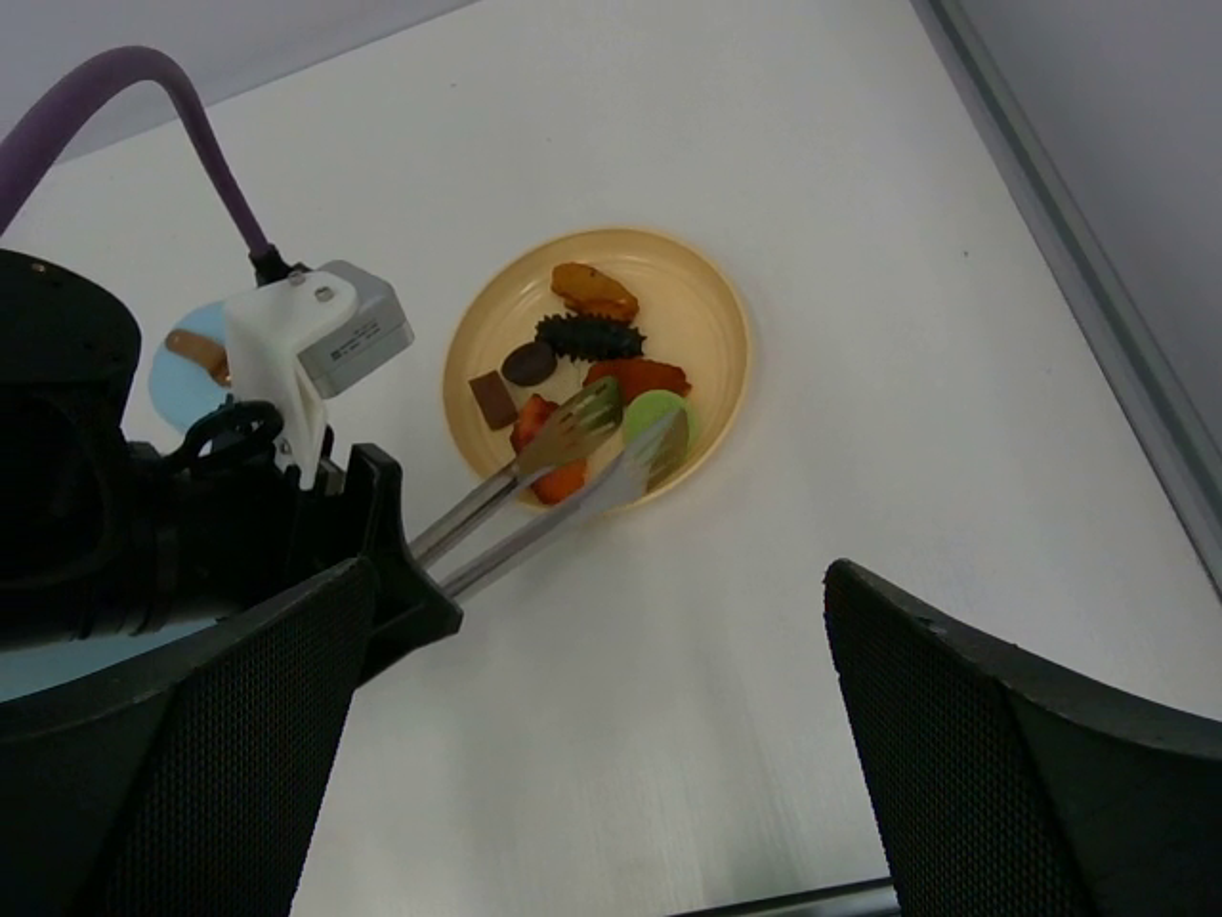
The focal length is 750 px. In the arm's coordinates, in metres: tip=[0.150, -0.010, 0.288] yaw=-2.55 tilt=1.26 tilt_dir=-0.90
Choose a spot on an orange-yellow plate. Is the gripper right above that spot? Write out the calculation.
Orange-yellow plate: at (724, 325)
Spot straight below the gripper: (726, 691)
Error right in the picture ≈ 0.012 m
Error up in the picture ≈ 0.217 m
Picture right, in the arm's axes = (cos(yaw), sin(yaw)) = (cos(-2.55), sin(-2.55)) = (-0.830, -0.558)
Picture up, in the arm's axes = (-sin(yaw), cos(yaw)) = (0.558, -0.830)
Move = error right × picture right + error up × picture up = 0.012 × (-0.830, -0.558) + 0.217 × (0.558, -0.830) = (0.111, -0.187) m
Target = tip + move = (0.150, -0.010) + (0.111, -0.187) = (0.261, -0.197) m
Distance to move = √(0.111² + (-0.187)²) = 0.217 m
Lined up (within 0.02 m)? 0.217 ≥ 0.02, so no
